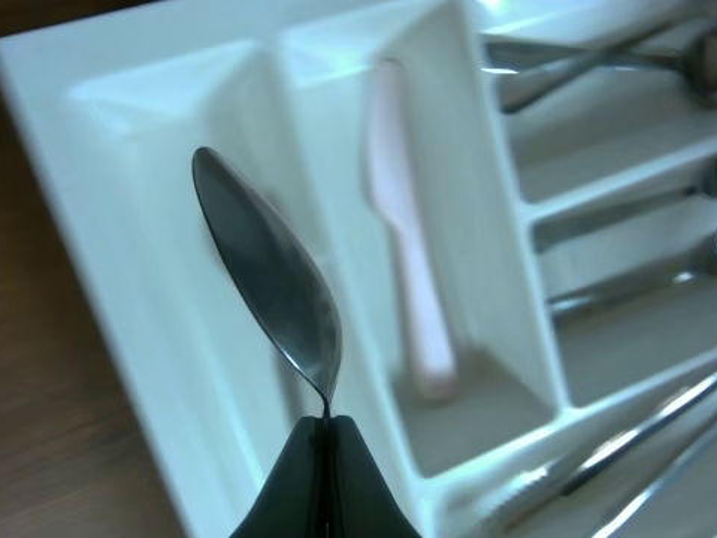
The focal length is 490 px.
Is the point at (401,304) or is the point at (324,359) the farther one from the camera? The point at (401,304).
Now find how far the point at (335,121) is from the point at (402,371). 132 millimeters.
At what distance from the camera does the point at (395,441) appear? 214 millimeters.
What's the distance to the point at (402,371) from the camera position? 256 millimeters.
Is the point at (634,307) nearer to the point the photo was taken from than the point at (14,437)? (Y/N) N.
